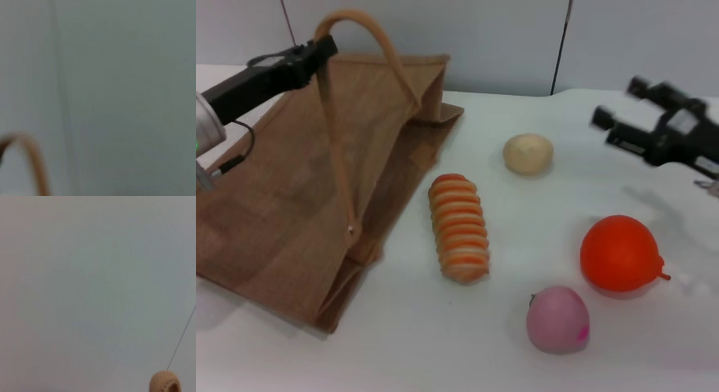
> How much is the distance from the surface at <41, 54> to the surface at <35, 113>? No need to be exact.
0.12 m.
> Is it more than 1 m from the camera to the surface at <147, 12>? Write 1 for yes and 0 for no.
0
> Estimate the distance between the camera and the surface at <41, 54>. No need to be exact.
0.68 m.
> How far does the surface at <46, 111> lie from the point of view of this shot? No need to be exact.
0.68 m.
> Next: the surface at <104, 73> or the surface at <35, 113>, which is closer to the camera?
The surface at <104, 73>.
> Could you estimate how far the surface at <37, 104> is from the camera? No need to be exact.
0.70 m.
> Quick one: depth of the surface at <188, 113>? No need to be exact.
0.46 m.
